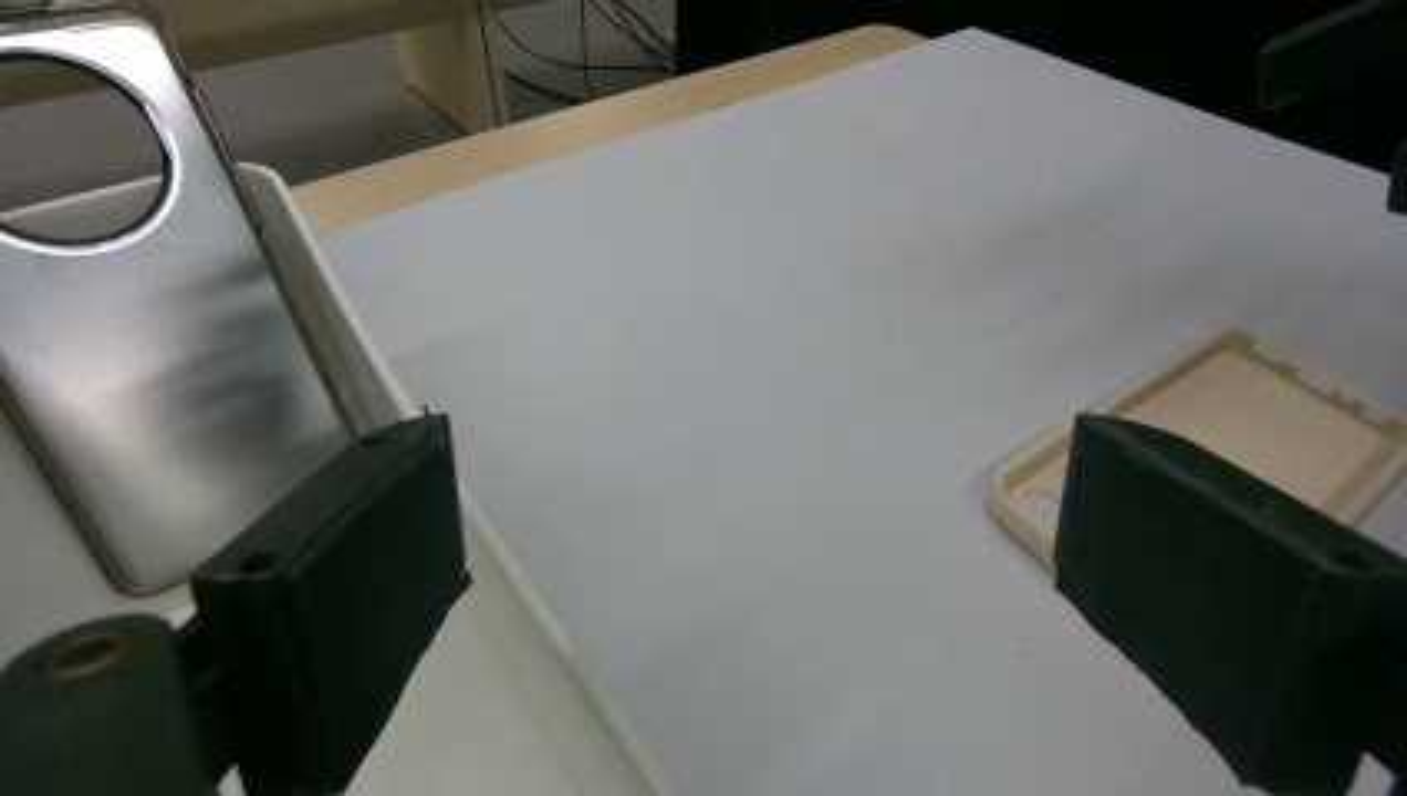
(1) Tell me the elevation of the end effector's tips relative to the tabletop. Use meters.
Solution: 0.123
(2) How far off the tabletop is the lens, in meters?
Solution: 0.209
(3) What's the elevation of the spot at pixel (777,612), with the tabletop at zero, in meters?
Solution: 0.000
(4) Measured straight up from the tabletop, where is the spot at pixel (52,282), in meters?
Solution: 0.080
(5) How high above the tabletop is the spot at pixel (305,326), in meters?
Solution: 0.053
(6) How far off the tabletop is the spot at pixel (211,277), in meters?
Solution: 0.072
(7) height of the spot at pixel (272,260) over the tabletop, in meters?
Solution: 0.072
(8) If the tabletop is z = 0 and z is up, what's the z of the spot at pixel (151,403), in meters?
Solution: 0.047
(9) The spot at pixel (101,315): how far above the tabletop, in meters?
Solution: 0.070
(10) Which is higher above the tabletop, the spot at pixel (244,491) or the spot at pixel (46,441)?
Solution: spot at pixel (46,441)
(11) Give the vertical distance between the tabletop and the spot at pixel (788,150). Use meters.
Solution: 0.000
